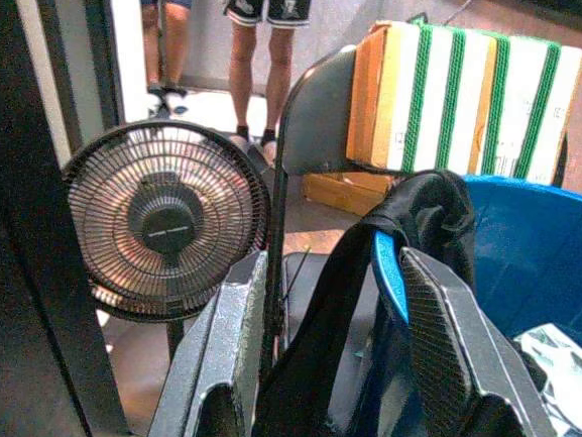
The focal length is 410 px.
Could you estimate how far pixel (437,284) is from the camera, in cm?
8.9

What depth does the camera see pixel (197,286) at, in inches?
25.5

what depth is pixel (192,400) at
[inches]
2.7

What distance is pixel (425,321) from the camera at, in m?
0.091

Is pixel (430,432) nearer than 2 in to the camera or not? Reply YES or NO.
NO

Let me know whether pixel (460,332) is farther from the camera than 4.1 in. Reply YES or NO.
NO

